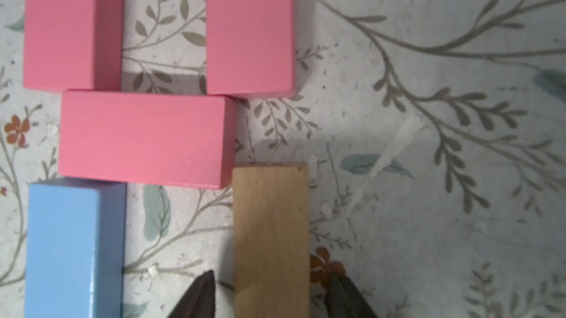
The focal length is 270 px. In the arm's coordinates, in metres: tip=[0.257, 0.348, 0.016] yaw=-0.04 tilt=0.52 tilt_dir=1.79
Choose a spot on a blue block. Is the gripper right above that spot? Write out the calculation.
Blue block: pixel (76, 208)
Where the gripper would land: (276, 291)
Error right in the picture: about -0.069 m
Error up in the picture: about 0.026 m
Picture right, in the arm's axes = (cos(yaw), sin(yaw)) = (cos(-0.04), sin(-0.04)) = (0.999, -0.040)
Picture up, in the arm's axes = (-sin(yaw), cos(yaw)) = (0.040, 0.999)
Move = error right * picture right + error up * picture up = -0.069 * (0.999, -0.040) + 0.026 * (0.040, 0.999) = (-0.068, 0.029) m
Target = tip + move = (0.257, 0.348) + (-0.068, 0.029) = (0.189, 0.377) m
Length of the move = sqrt((-0.068)^2 + 0.029^2) = 0.074 m
Lined up (within 0.02 m)? 0.074 >= 0.02, so no
